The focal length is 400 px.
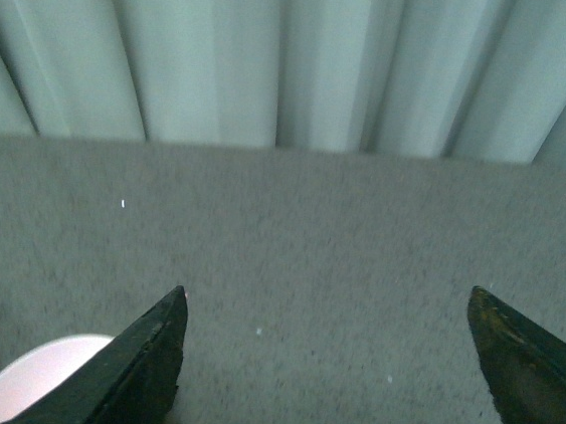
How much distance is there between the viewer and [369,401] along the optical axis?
0.309 metres

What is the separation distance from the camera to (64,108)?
484 mm

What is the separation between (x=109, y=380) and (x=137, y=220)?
39.5 centimetres

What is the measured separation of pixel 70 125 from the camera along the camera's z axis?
0.501 meters

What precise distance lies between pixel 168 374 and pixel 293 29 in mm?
436

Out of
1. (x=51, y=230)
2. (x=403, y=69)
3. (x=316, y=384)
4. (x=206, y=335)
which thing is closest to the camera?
(x=316, y=384)

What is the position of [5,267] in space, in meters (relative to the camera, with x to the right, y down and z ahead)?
(-0.272, 0.055, 0.392)

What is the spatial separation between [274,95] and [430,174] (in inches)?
8.91

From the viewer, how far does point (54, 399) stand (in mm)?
65

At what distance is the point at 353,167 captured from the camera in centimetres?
52.5

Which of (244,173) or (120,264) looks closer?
(120,264)

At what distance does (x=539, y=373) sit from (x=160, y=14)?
0.453m

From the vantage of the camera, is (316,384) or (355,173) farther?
(355,173)

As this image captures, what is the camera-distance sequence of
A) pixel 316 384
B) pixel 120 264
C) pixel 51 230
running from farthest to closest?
pixel 51 230 > pixel 120 264 > pixel 316 384

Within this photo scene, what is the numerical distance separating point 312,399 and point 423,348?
0.107 metres

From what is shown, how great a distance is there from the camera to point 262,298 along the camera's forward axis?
0.372 meters

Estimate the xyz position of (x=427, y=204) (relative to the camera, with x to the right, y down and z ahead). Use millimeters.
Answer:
(173, -9, 476)

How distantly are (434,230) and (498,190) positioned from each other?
128 millimetres

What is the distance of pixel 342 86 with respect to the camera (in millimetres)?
475

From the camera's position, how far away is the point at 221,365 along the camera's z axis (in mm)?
326

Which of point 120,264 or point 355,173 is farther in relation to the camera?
point 355,173

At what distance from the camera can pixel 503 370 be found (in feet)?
0.279

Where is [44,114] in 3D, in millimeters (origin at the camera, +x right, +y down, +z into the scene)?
(-303, -125, 507)
